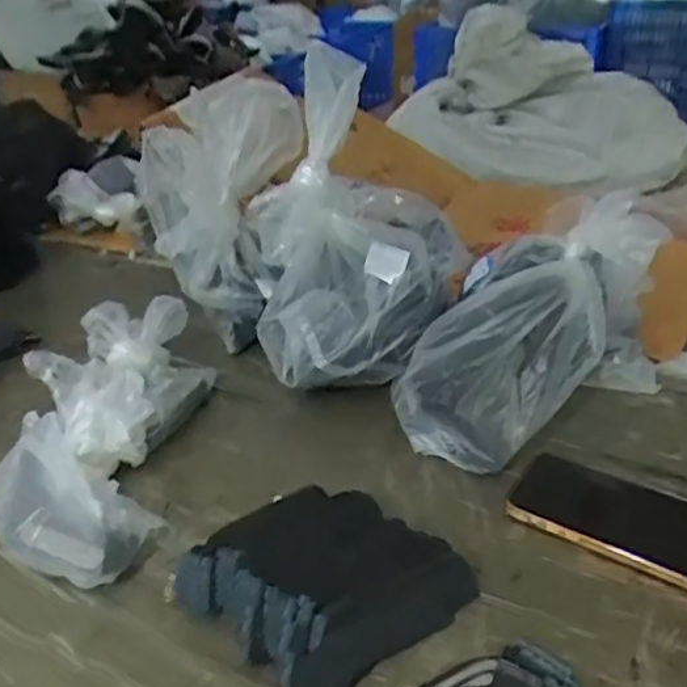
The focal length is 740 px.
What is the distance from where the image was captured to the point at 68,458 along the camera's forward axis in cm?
54.5

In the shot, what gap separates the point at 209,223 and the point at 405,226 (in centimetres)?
17.7

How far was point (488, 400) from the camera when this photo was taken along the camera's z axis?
0.562m

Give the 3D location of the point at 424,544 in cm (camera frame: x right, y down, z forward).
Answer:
(5.4, 13.4, 49.4)

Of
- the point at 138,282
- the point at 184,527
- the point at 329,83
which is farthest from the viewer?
the point at 138,282

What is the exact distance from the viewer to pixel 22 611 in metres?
0.494

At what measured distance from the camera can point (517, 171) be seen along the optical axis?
117.3 cm

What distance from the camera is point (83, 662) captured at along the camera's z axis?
459 millimetres

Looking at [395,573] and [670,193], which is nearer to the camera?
[395,573]

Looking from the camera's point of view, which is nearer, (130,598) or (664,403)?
(130,598)

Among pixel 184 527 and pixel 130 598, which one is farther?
pixel 184 527

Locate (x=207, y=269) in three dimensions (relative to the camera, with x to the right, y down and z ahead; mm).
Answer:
(-129, -71, 708)

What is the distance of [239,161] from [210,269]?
106mm

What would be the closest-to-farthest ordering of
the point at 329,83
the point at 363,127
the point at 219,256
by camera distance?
the point at 329,83
the point at 219,256
the point at 363,127

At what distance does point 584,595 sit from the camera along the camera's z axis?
1.570ft

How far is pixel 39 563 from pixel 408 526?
258 millimetres

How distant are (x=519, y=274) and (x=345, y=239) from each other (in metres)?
0.150

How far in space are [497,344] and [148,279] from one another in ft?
1.697

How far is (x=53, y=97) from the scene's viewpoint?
8.391ft

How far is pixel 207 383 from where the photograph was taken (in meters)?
0.698

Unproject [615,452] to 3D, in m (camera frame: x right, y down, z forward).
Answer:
(0.217, 0.087, 0.594)

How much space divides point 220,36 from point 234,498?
213.4cm

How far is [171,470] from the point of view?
1.966ft
